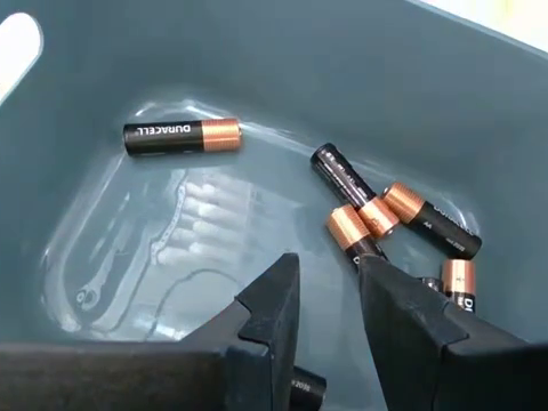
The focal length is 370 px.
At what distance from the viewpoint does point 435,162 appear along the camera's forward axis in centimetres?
17.3

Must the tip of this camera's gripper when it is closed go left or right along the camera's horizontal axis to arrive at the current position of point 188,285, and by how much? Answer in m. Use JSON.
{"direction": "left", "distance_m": 0.050}

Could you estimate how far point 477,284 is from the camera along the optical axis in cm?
15.7

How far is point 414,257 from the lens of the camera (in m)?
0.17

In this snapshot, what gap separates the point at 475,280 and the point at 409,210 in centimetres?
4.3

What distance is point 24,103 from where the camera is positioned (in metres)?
0.12

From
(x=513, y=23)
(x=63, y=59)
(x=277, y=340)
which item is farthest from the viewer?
(x=513, y=23)

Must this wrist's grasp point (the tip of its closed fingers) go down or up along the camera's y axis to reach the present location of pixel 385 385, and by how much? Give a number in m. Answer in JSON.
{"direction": "down", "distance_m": 0.020}

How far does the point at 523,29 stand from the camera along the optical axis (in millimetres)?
249

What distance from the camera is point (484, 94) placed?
5.44 inches

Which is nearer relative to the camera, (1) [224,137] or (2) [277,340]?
(2) [277,340]

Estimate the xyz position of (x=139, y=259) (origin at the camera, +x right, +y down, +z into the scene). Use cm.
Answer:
(-5.3, 2.2, 15.1)

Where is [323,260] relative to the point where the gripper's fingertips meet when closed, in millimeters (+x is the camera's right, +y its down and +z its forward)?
(5, 4, 52)

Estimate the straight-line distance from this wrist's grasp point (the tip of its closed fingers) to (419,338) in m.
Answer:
0.05

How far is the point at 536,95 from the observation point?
0.429 ft

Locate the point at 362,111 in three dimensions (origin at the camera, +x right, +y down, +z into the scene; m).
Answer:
(0.040, -0.042, 0.165)

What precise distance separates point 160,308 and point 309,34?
12.1 centimetres

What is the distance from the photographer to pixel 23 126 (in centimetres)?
12.2

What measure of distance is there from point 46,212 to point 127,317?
4.9 cm

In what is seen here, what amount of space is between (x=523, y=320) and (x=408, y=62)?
0.362 ft

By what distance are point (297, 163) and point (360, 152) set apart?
0.03m

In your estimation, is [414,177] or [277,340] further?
[414,177]

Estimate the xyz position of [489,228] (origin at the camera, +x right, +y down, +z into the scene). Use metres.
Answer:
(0.101, 0.011, 0.167)

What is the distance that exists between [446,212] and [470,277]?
0.115 ft

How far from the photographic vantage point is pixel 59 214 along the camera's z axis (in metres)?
0.15

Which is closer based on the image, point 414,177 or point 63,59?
point 63,59

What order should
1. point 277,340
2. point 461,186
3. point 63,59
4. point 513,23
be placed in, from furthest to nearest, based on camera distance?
1. point 513,23
2. point 461,186
3. point 63,59
4. point 277,340
